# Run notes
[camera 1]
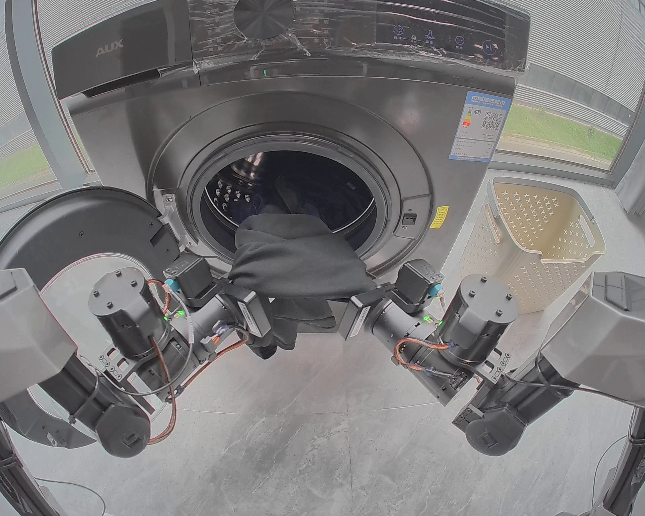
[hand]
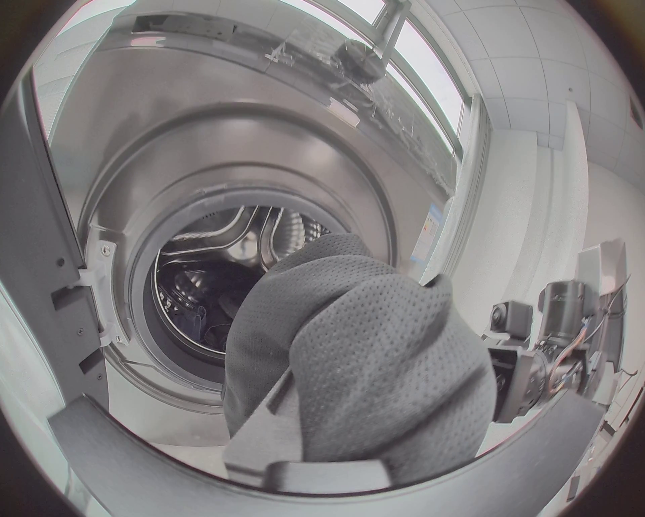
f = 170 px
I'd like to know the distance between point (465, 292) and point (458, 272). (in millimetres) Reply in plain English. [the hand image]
A string stretched from point (465, 292) to point (458, 272) would measure 264 mm.
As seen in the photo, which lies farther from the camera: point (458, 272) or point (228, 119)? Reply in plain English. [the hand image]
Of point (458, 272) and point (228, 119), the one with the larger depth is point (458, 272).
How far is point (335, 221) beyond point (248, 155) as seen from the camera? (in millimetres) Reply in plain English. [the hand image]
The camera's distance to point (335, 221) is greater than its distance to point (248, 155) by 61 mm.
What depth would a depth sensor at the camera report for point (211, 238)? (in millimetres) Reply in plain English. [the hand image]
Measured from the camera, point (211, 238) is 384 mm away.
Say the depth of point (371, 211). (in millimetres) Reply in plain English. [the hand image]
Point (371, 211) is at a depth of 218 mm.
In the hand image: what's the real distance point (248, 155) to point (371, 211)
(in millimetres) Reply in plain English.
The distance separating point (248, 155) and point (371, 211) is roughly 157 mm.
